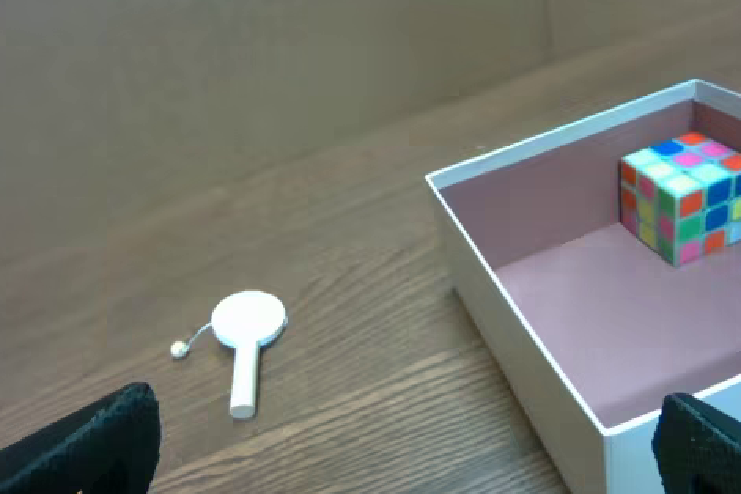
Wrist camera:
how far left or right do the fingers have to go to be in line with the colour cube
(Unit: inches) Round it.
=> Right: 6 in
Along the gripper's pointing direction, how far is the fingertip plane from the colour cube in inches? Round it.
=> 8 in
